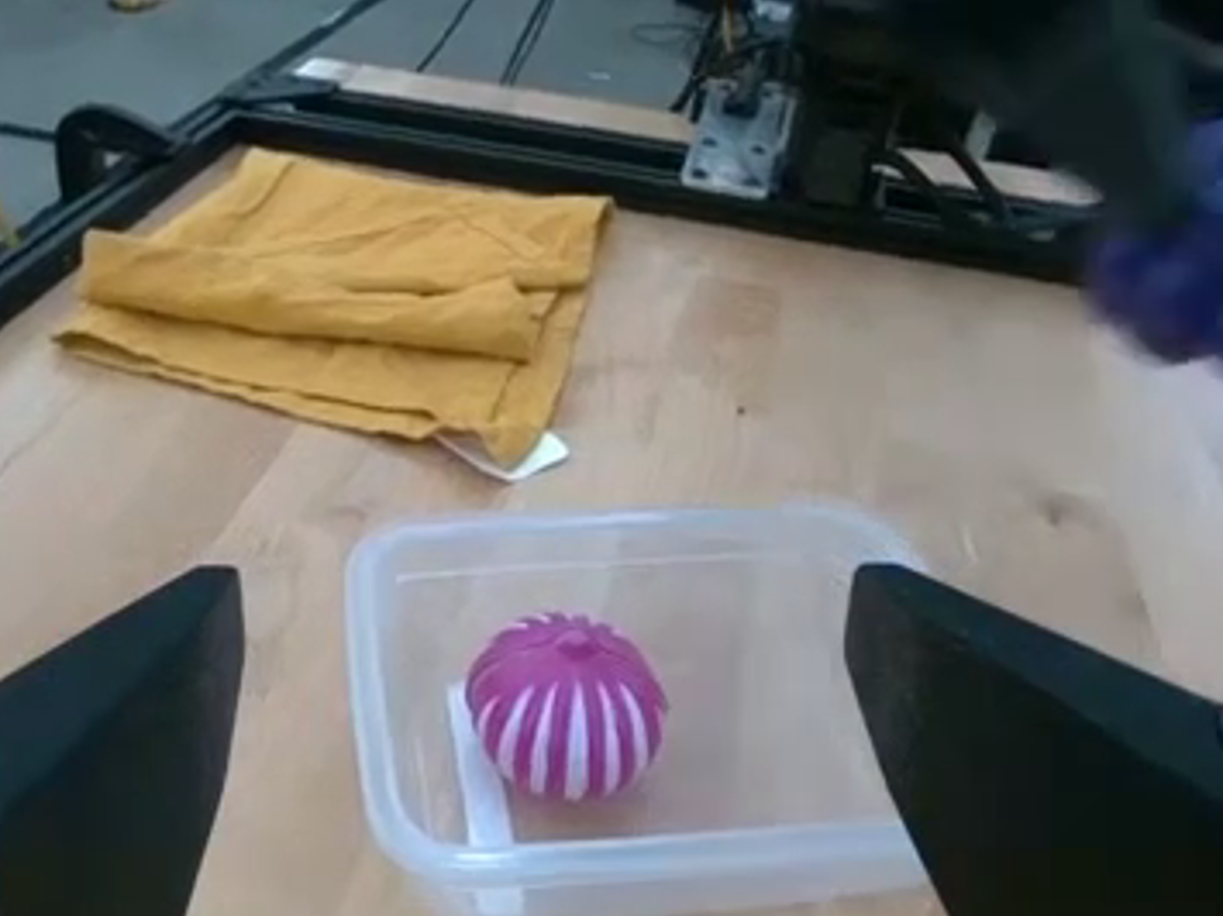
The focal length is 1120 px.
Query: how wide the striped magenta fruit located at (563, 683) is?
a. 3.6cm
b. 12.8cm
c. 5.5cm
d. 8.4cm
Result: c. 5.5cm
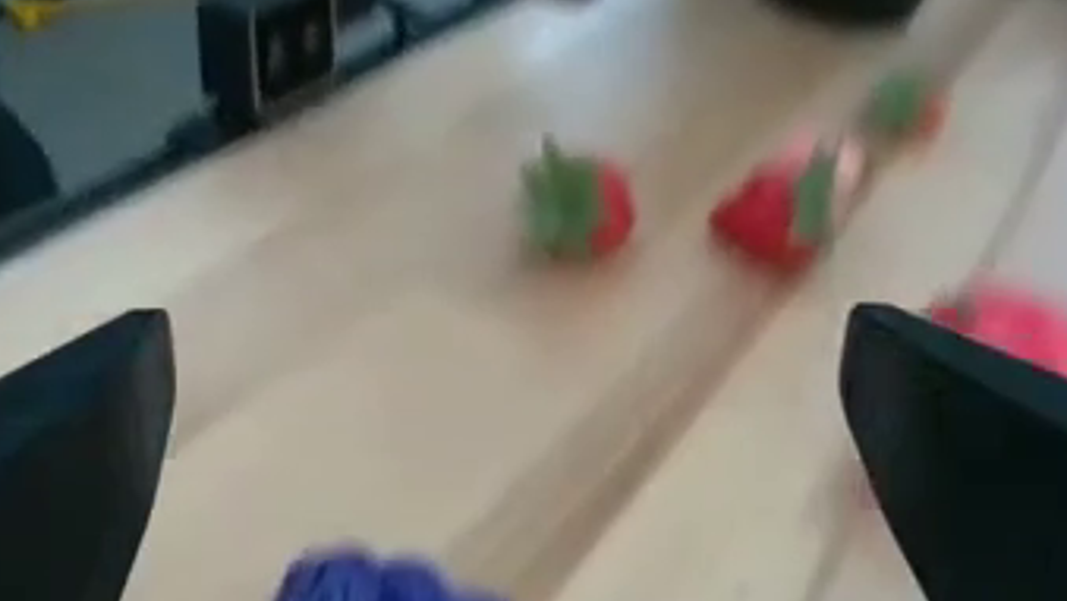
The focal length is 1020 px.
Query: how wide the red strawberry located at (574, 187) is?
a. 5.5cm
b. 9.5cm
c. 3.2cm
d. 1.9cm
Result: c. 3.2cm
